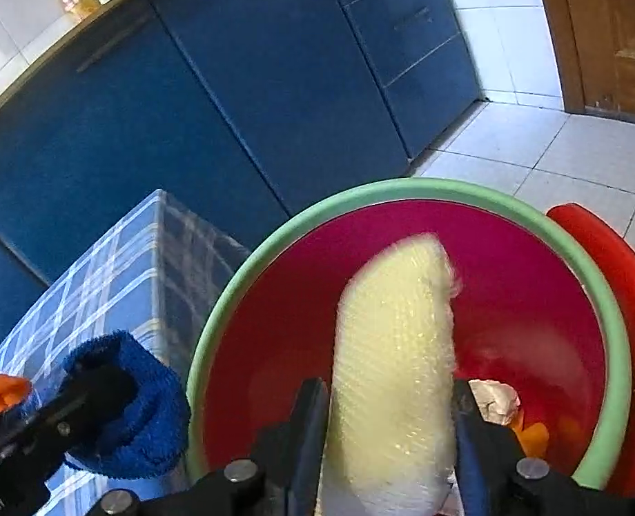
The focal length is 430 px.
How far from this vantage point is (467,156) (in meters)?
1.116

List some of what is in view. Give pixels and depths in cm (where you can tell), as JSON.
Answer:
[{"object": "clear film sleeve", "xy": [396, 369]}, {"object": "crumpled whitish scrap", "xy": [493, 397], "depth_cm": 34.2}]

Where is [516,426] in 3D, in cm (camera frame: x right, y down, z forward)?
(18.1, 15.7, 33.9)

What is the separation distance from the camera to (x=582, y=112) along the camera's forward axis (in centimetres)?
99.9

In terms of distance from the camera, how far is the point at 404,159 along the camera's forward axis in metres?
1.125

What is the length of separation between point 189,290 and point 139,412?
0.750 ft

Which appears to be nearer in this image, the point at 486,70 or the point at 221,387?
the point at 221,387

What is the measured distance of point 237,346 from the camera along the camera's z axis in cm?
27.4

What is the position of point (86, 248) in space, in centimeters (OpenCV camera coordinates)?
(-43.2, -2.2, 70.5)

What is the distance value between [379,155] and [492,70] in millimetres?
498

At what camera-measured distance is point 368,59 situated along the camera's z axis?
949 millimetres

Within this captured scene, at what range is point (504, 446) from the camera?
78 millimetres

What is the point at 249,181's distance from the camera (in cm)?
87.6

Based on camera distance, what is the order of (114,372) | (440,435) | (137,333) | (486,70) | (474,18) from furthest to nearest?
(486,70), (474,18), (137,333), (114,372), (440,435)

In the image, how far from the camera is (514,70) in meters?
1.084

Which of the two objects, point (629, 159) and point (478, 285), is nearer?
point (478, 285)

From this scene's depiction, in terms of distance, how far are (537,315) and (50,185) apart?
745mm

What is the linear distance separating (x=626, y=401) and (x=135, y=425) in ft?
0.617
